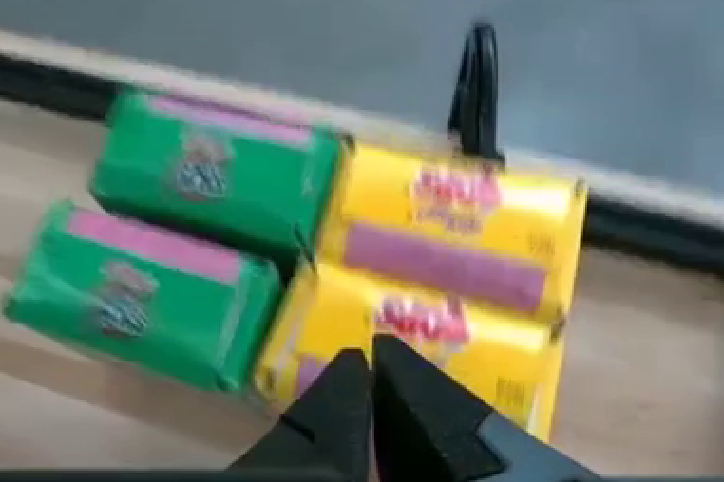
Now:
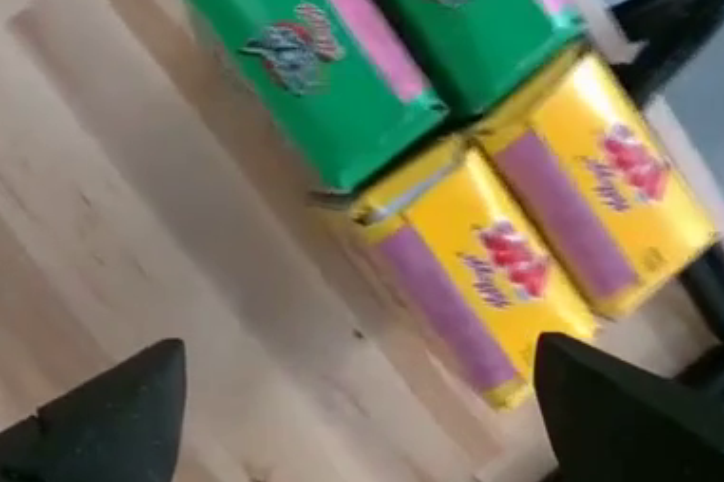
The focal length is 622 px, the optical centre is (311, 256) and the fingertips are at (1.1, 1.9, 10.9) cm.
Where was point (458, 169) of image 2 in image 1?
[317, 287]
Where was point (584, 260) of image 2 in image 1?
[491, 287]
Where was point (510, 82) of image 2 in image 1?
[312, 207]
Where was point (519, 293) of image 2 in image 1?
[447, 346]
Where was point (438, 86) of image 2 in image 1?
[256, 251]
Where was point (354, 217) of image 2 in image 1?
[262, 385]
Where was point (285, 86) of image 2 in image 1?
[128, 335]
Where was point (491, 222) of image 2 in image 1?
[376, 307]
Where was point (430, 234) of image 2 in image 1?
[328, 356]
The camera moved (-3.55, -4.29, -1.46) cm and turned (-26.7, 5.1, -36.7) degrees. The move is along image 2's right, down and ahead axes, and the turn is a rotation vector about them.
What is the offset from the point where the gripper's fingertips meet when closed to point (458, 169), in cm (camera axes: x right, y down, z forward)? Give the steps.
Same point in image 1: (317, 287)
Lens distortion: small
Corrected for the turn = (317, 287) rotated by (26.7, -5.1, 36.7) degrees = (338, -19)
Shift in y = -19 - 169 = -188 px
Pixels from centre = -19 - 256 = -275 px
Depth = (focal length * move down - pixels from centre * move ahead) / shift = (622 * (-4.29) - (-275) * (-1.46)) / (-188) = (-2668.38 - 401.5) / (-188) = -3069.88 / (-188) = 16.3 cm
Right of the camera = (x - centre x) * depth / focal length = (458 - 311) * 16.3 / 622 = 3.9 cm
Down from the camera = (y - centre y) * depth / focal length = (169 - 256) * 16.3 / 622 = -2.3 cm
From the fingertips = (right, down, depth) - fingertips = (3.9, -2.3, 16.3) - (1.1, 1.9, 10.9) = (2.8, -4.2, 5.4) cm
Would the fingertips close on that exact spot? no
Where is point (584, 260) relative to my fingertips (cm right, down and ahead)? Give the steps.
Same point in image 1: (491, 287)
Lens distortion: small
Corrected for the turn = (491, 287) rotated by (26.7, -5.1, 36.7) degrees = (479, 97)
Shift in y = 97 - 260 = -163 px
Pixels from centre = 97 - 256 = -159 px
Depth = (focal length * move down - pixels from centre * move ahead) / shift = (622 * (-4.29) - (-159) * (-1.46)) / (-163) = (-2668.38 - 232.14) / (-163) = -2900.52 / (-163) = 17.8 cm
Right of the camera = (x - centre x) * depth / focal length = (584 - 311) * 17.8 / 622 = 7.8 cm
Down from the camera = (y - centre y) * depth / focal length = (260 - 256) * 17.8 / 622 = 0.1 cm
From the fingertips = (right, down, depth) - fingertips = (7.8, 0.1, 17.8) - (1.1, 1.9, 10.9) = (6.7, -1.8, 6.9) cm
Would the fingertips close on that exact spot? no
